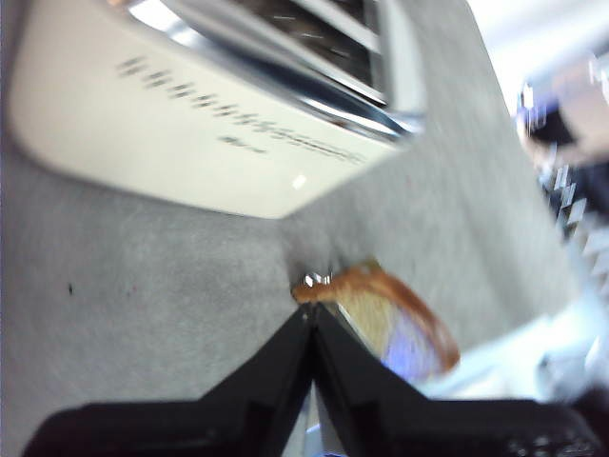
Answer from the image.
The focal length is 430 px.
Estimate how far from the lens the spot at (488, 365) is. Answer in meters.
0.587 metres

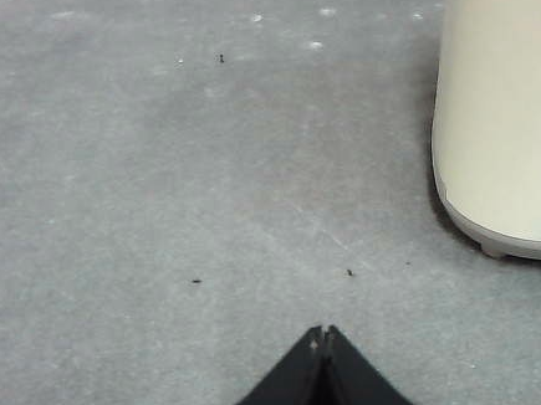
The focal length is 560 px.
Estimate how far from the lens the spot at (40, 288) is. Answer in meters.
0.275 metres

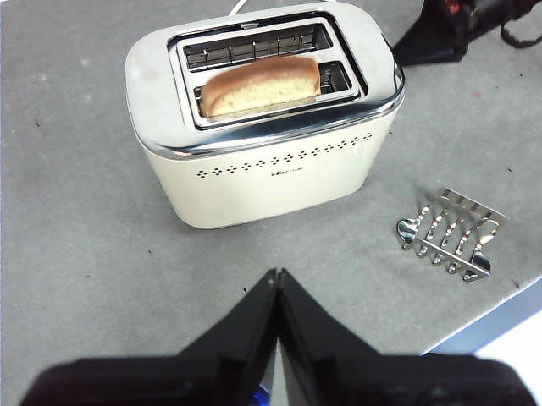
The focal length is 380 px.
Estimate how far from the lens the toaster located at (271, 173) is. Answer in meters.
0.362 metres

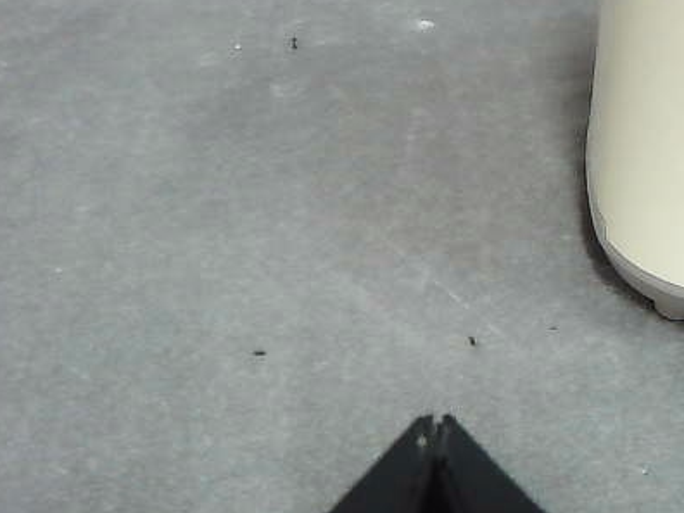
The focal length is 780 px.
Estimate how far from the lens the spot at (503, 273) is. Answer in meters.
0.284 metres

